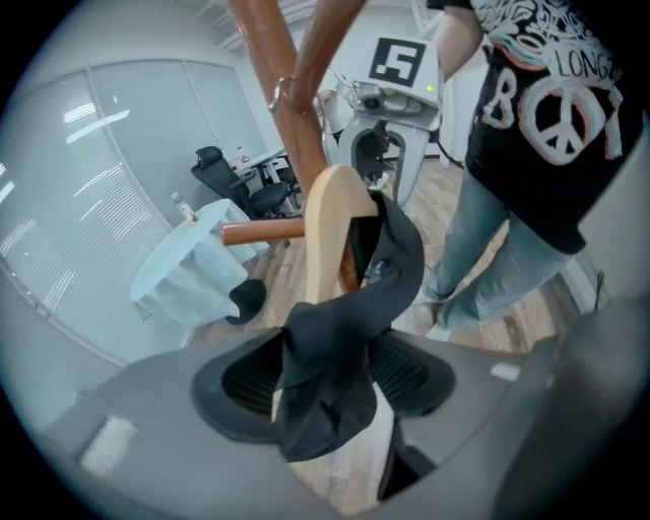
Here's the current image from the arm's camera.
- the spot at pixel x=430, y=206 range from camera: 126.1 centimeters
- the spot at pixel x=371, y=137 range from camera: 16.1 centimeters
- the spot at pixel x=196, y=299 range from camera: 51.8 centimeters
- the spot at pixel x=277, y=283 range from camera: 116.0 centimeters
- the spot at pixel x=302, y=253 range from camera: 130.9 centimeters
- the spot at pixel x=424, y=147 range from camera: 13.5 centimeters
